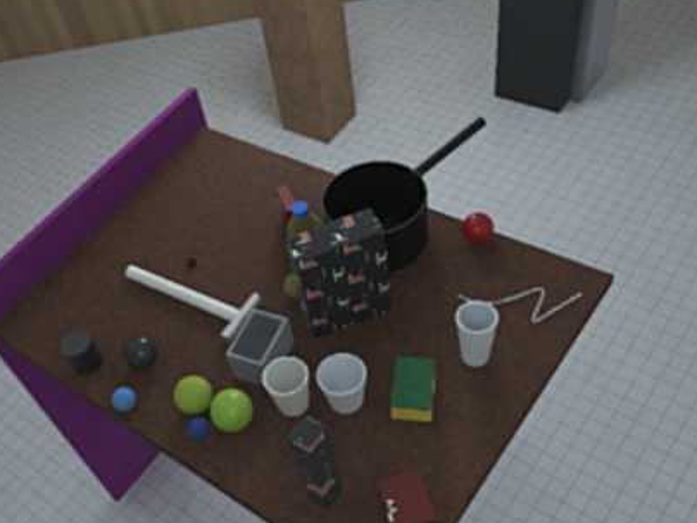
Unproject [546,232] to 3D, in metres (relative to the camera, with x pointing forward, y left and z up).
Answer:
(2.667, -0.637, 0.089)

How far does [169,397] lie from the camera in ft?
4.536

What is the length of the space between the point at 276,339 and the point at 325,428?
30.9 centimetres

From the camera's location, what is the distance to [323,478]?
1.144 meters

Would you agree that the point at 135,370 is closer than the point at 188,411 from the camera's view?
No

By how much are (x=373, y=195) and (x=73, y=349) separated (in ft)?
2.222

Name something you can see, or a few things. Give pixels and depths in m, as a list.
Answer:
- pot [392, 199]: 1.635 m
- box [316, 461]: 1.097 m
- cylinder [81, 352]: 1.389 m
- cup [287, 380]: 1.344 m

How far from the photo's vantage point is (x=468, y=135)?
1.562m

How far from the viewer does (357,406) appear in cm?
132.1

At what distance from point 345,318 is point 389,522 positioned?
15.32 inches

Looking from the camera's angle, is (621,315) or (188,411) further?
(621,315)

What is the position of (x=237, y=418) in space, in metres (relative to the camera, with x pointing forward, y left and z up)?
(1.279, 0.187, -0.264)

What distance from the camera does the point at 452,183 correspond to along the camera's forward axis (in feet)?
9.407

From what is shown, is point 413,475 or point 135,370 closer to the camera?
point 413,475

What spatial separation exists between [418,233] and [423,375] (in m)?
0.303

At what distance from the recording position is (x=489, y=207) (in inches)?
108.99

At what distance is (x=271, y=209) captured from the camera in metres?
1.681

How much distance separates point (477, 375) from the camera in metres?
1.352
